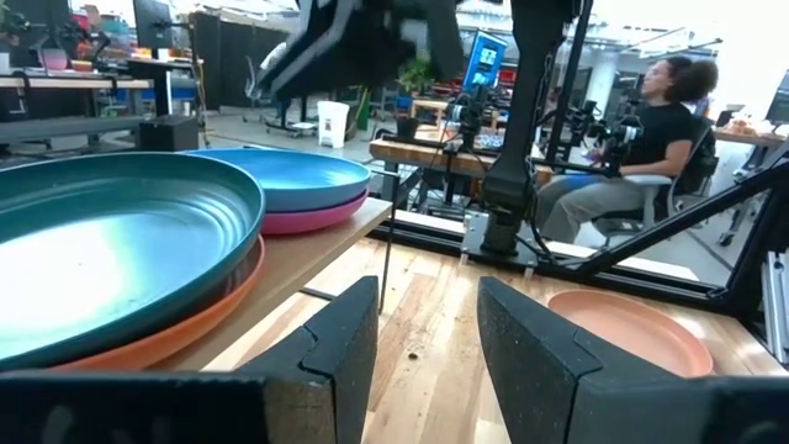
- Are my fingertips within 0.45 m of the blue plate @ 313,174?
1: No
2: Yes
- 2
- Looking at the image, how far left or right of the fingertips is the pink plate @ 280,222?
1: right by 0.100 m
2: left by 0.100 m
- 2
- How much left-right adjustment before the fingers are lined up with the dark teal plate @ 130,227?
1: left by 0.188 m
2: right by 0.188 m
- 1
- How far does the TCP still need to travel forward to reach the level of the pink plate @ 280,222?
1: 0.363 m
2: 0.191 m
- 2
